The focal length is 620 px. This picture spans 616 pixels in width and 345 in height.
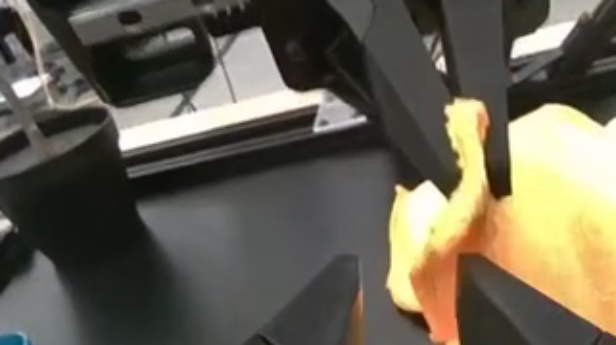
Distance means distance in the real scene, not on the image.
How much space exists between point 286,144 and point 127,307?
0.677 feet

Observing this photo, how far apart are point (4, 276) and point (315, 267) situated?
30.2 centimetres

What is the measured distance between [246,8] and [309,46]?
2.1cm

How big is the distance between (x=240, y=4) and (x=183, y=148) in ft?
1.62

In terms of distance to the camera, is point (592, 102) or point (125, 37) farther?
point (592, 102)

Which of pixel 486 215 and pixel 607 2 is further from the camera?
pixel 607 2

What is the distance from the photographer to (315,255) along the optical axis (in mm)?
433

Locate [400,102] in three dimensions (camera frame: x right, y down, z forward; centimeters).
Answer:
(1.8, -1.4, 12.3)

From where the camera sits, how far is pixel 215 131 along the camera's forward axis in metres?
0.66

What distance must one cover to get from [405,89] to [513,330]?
0.06 metres

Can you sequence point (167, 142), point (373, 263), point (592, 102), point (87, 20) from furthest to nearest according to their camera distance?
point (167, 142)
point (592, 102)
point (373, 263)
point (87, 20)

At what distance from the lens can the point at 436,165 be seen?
11.9cm

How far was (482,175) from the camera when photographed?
11.9 centimetres

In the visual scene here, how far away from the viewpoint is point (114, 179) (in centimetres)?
52.5

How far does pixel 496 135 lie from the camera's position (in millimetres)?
126

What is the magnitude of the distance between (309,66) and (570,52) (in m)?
0.40

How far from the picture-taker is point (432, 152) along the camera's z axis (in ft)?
0.39

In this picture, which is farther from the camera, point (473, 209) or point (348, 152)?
point (348, 152)

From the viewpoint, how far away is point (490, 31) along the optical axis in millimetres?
130

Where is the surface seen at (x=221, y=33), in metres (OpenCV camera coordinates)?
(-0.024, -0.039, 0.177)

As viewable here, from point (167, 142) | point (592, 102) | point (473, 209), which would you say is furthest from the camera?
point (167, 142)

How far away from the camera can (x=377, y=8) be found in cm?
13.2

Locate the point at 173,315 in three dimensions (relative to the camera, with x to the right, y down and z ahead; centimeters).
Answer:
(-9.0, 9.7, 42.8)
